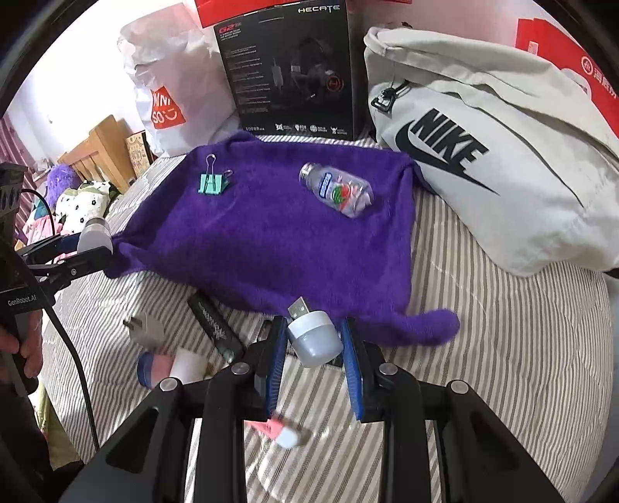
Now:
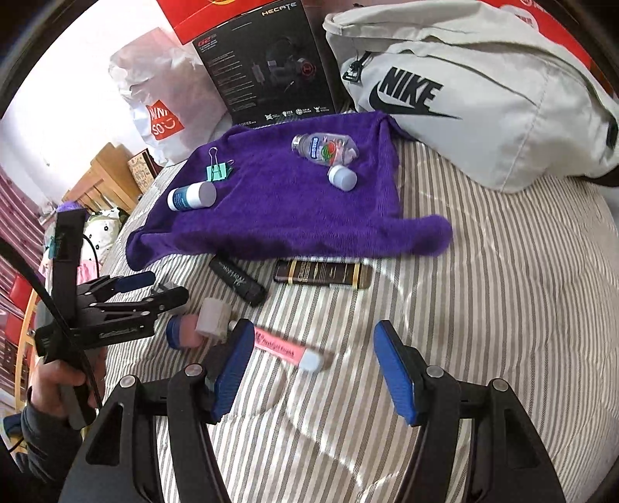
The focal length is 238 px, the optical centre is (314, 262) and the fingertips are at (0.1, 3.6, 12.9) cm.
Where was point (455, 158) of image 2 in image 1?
[476, 230]
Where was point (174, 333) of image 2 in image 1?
[146, 370]
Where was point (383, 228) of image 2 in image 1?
[389, 323]
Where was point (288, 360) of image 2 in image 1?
[264, 432]
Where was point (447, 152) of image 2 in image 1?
[470, 221]
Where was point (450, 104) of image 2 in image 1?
[490, 174]
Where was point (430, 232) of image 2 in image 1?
[436, 332]
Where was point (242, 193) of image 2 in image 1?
[235, 217]
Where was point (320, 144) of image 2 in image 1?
[333, 182]
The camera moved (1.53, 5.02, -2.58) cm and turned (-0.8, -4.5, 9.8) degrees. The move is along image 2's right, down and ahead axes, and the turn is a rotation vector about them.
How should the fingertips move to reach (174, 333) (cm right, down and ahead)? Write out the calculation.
In image 1: (146, 370)
Lens distortion: too large to triangulate
Depth by eye ≈ 19.2 cm
Right of the camera ≈ -13.4 cm
Down from the camera ≈ 6.8 cm
Offset = (right, down, depth) - fingertips = (-13.4, 6.8, 19.2) - (0.1, 3.6, 12.9) = (-13.5, 3.2, 6.3) cm
Is that point where the fingertips would close? no
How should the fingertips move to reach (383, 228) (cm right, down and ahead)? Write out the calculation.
In image 1: (389, 323)
Lens distortion: small
With the camera's turn undone = (389, 323) rotated by (0.8, 4.5, -9.8) degrees = (419, 306)
Parallax in y = 306 - 228 = 78 px
Pixels from centre = 306 - 262 = 44 px
Depth = (focal length · move down - pixels from centre · move ahead) / parallax = (238 · 5.02 - 44 · (-2.58)) / 78 = (1194.76 - (-113.52)) / 78 = 1308.28 / 78 = 16.8 cm
Right of the camera ≈ 5.0 cm
Down from the camera ≈ -2.5 cm
Offset = (right, down, depth) - fingertips = (5.0, -2.5, 16.8) - (0.1, 3.6, 12.9) = (4.9, -6.1, 3.9) cm
Is that point where the fingertips would close? no
